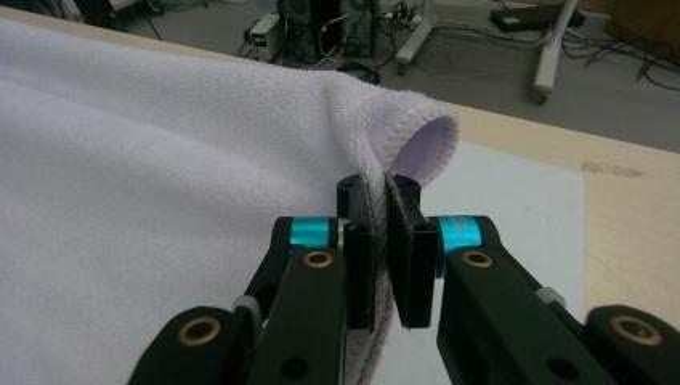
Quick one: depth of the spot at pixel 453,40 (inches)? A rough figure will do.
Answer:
68
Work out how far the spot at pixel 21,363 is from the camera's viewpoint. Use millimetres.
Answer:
165
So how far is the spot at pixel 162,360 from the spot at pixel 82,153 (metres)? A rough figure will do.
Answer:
0.18
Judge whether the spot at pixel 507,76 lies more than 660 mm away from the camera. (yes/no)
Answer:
yes
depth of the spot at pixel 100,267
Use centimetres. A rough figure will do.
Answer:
18
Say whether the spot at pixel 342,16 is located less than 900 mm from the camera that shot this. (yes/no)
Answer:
no
